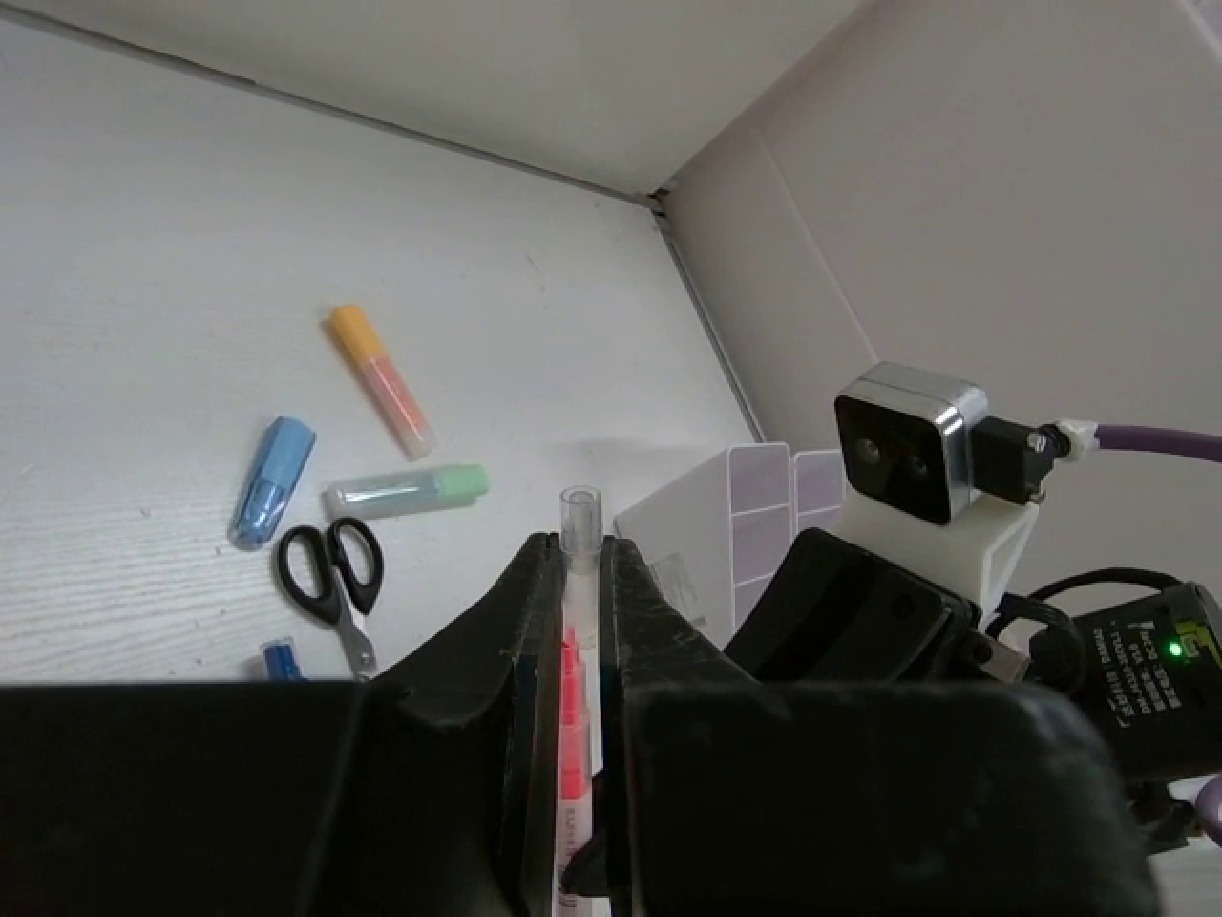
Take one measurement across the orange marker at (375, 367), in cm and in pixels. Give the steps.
True size ≈ 11.6 cm
Edge pixels: (340, 308), (427, 452)
Size in pixels = sqrt((427 - 340)^2 + (452 - 308)^2) = 168 px
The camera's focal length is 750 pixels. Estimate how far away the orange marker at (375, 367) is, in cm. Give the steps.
Distance from the camera = focal length * true size / size in pixels = 750 * 11.6 / 168 = 51.8 cm
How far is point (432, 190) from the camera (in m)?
0.663
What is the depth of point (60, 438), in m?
0.378
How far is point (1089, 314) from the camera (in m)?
0.712
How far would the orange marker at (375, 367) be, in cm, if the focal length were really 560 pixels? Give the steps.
Distance from the camera = focal length * true size / size in pixels = 560 * 11.6 / 168 = 38.7 cm
